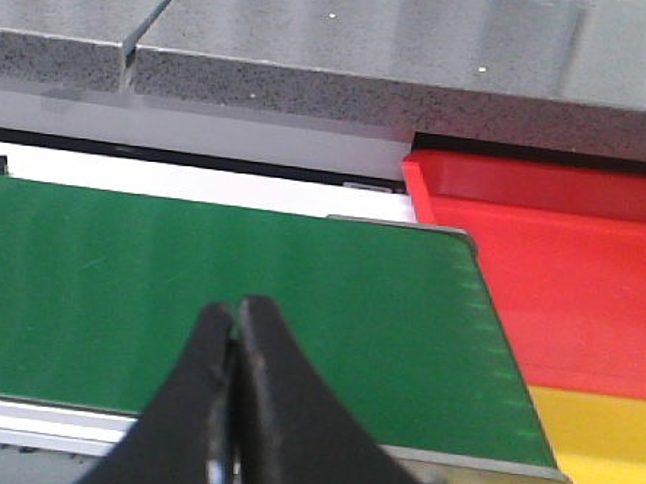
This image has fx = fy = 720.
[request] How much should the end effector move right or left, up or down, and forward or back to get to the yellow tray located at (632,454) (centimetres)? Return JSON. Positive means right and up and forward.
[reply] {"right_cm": 18.1, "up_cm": -17.5, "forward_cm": 17.0}
